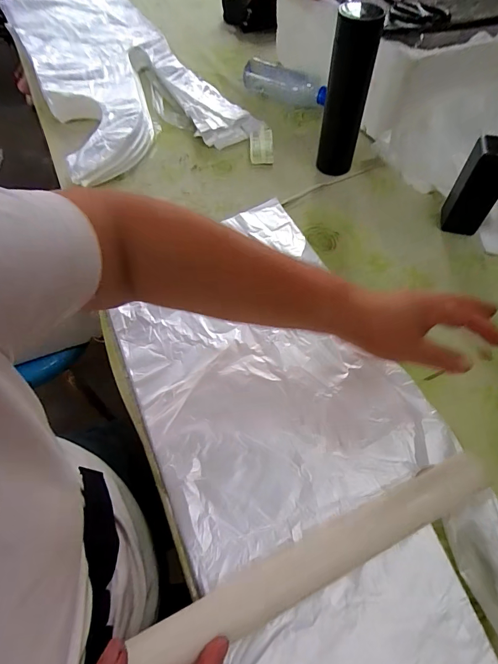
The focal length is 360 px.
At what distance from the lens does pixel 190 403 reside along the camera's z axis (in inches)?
16.41

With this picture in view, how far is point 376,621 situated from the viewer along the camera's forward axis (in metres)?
0.291

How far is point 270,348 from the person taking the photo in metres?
0.456

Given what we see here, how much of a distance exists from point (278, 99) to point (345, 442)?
76.8cm

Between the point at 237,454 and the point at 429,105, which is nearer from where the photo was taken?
the point at 237,454

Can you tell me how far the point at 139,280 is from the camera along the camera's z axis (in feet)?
1.093

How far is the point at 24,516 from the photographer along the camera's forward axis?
221 millimetres

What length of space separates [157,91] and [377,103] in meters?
0.499

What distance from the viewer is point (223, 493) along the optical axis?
36.2cm

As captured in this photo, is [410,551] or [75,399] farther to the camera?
[75,399]

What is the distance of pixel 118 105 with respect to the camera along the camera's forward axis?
2.388 feet

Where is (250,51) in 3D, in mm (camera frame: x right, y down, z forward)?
(7, -775, 1049)

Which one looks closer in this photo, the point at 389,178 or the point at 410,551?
the point at 410,551

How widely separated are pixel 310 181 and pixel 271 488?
53.9 centimetres

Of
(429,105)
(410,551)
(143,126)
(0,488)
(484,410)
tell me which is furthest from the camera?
(143,126)

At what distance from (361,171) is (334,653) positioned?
0.702 metres

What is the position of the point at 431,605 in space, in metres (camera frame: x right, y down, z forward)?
(0.163, 0.245, 0.294)

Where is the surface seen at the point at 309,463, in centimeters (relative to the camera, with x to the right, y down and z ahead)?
(6.6, 14.4, 37.4)

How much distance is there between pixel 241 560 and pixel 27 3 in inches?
58.73

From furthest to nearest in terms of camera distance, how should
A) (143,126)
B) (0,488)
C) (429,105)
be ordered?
(143,126) > (429,105) > (0,488)

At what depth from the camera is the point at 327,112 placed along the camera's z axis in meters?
0.642

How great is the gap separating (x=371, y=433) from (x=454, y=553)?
135mm

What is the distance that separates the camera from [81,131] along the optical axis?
80.9 cm
